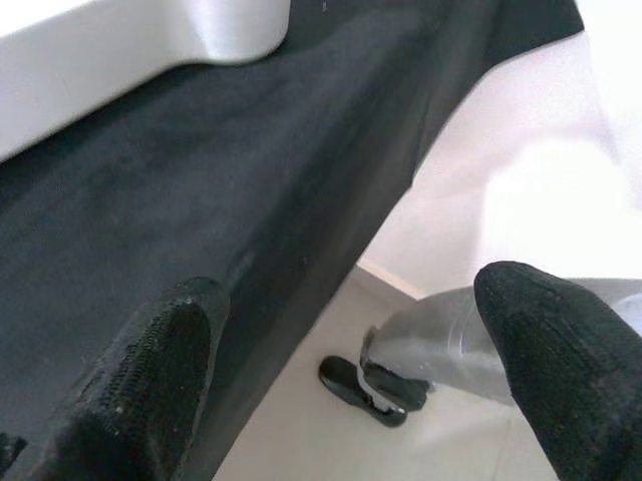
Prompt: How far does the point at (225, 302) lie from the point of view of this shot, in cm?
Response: 10.0cm.

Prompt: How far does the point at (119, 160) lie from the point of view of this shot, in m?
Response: 0.164m.

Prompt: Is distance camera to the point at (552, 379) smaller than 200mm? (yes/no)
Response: Yes.

